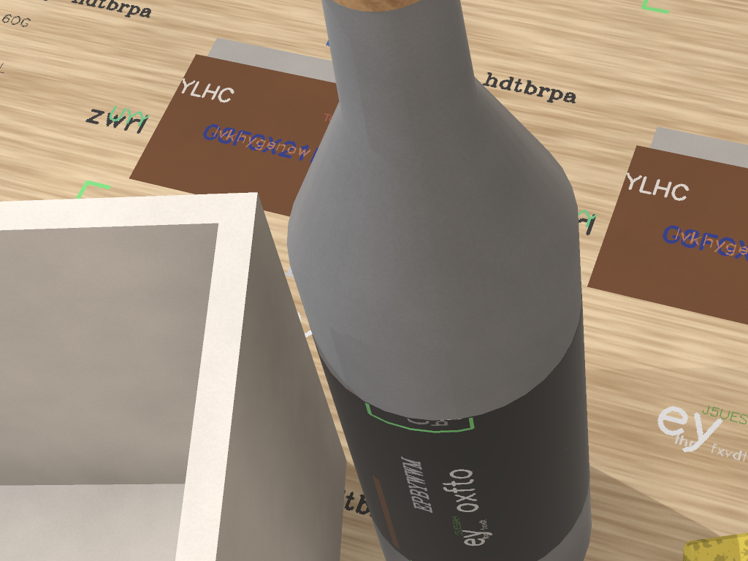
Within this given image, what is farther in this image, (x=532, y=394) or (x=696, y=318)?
(x=696, y=318)

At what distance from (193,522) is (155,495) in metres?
0.198

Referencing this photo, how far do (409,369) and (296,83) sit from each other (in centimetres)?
31.2

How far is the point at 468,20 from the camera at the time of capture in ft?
2.272

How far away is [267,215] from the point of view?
2.132 ft

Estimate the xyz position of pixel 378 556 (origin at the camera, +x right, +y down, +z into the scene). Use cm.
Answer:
(0.2, 9.8, 56.1)

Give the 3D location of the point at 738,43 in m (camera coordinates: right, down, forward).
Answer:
(0.154, -0.100, 0.666)

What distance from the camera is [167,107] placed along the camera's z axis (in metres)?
0.689

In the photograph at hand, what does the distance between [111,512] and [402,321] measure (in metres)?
0.236

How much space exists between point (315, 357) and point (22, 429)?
0.118m

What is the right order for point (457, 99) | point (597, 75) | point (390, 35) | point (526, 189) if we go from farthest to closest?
1. point (597, 75)
2. point (526, 189)
3. point (457, 99)
4. point (390, 35)

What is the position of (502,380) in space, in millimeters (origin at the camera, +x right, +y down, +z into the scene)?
(33, 26, 407)

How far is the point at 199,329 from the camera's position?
19.21 inches

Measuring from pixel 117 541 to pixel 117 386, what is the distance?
0.081 metres

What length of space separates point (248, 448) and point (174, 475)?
16.4 cm

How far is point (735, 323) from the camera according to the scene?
593mm

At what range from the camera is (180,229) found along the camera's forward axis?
442 mm

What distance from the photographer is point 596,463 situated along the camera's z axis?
57.0cm

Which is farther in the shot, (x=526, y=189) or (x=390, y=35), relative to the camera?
(x=526, y=189)

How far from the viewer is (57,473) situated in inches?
22.94

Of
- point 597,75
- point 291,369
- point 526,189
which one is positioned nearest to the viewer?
point 526,189

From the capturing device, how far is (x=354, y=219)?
0.374m

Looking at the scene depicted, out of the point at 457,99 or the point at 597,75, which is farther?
the point at 597,75
